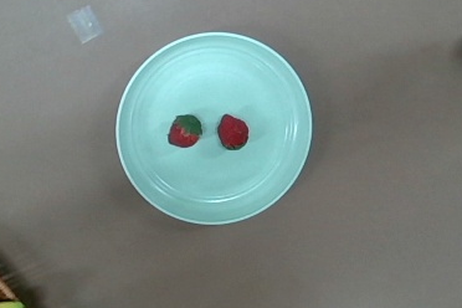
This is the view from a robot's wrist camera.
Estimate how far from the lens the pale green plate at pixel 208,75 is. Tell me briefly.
Depth: 487 millimetres.
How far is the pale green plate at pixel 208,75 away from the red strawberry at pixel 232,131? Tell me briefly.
They're about 65 millimetres apart.
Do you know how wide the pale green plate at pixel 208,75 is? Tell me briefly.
Around 196 millimetres, I'd say.
